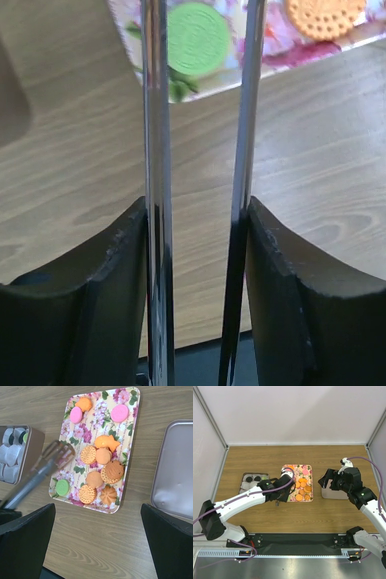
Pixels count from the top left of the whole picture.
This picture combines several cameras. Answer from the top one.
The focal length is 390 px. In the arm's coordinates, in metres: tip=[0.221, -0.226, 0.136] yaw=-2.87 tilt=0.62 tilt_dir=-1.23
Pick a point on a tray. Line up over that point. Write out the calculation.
Tray: pixel (288, 40)
Spot straight below the gripper: (208, 136)
Error right in the picture ≈ 0.052 m
Error up in the picture ≈ 0.063 m
Picture right, in the arm's axes = (cos(yaw), sin(yaw)) = (cos(-2.87), sin(-2.87)) = (-0.963, -0.268)
Picture up, in the arm's axes = (-sin(yaw), cos(yaw)) = (0.268, -0.963)
Move = error right · picture right + error up · picture up = 0.052 · (-0.963, -0.268) + 0.063 · (0.268, -0.963) = (-0.033, -0.075) m
Goal = tip + move = (0.221, -0.226) + (-0.033, -0.075) = (0.188, -0.301) m
Distance to move = √((-0.033)² + (-0.075)²) = 0.082 m
Lined up already (within 0.02 m)? 0.082 ≥ 0.02, so no
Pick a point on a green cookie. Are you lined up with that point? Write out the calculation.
Green cookie: pixel (198, 39)
Spot straight below the gripper: (208, 136)
Error right in the picture ≈ -0.005 m
Error up in the picture ≈ 0.064 m
Picture right, in the arm's axes = (cos(yaw), sin(yaw)) = (cos(-2.87), sin(-2.87)) = (-0.963, -0.268)
Picture up, in the arm's axes = (-sin(yaw), cos(yaw)) = (0.268, -0.963)
Move = error right · picture right + error up · picture up = -0.005 · (-0.963, -0.268) + 0.064 · (0.268, -0.963) = (0.022, -0.060) m
Goal = tip + move = (0.221, -0.226) + (0.022, -0.060) = (0.243, -0.286) m
Distance to move = √(0.022² + (-0.060)²) = 0.064 m
Lined up (within 0.02 m)? 0.064 ≥ 0.02, so no
